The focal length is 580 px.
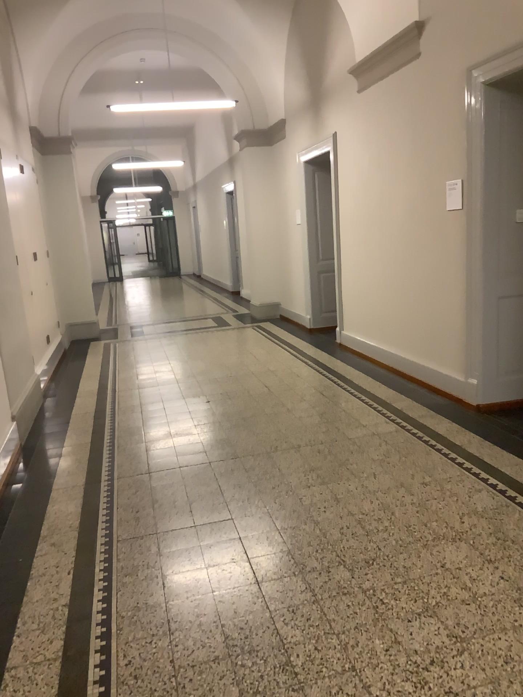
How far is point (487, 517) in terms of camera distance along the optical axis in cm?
292

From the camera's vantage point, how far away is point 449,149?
444cm

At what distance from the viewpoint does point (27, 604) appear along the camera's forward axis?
248 cm

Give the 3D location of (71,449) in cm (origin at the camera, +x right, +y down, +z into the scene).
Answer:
(-138, 79, 423)

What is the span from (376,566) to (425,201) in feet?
10.6

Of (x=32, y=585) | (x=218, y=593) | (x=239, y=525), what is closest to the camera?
(x=218, y=593)

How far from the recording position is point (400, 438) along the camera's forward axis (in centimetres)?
402

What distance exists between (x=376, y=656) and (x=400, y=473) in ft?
4.98

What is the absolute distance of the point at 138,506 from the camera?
329 cm

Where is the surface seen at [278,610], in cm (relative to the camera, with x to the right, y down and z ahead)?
(7, 108, 233)

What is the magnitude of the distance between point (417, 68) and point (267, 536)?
389cm

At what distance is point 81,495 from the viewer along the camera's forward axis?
11.4 ft

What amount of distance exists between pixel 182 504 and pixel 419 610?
148 cm

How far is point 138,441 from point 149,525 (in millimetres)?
1302

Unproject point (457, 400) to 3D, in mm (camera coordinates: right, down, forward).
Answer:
(1595, 481, 4695)

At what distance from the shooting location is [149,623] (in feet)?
7.56

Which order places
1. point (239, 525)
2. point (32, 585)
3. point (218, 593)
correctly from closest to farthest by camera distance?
point (218, 593), point (32, 585), point (239, 525)

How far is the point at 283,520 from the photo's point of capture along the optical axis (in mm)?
3033

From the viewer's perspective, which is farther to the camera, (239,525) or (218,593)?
(239,525)

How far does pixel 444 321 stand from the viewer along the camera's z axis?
483 cm

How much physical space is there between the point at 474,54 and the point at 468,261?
144cm

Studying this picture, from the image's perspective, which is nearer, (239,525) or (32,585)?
(32,585)
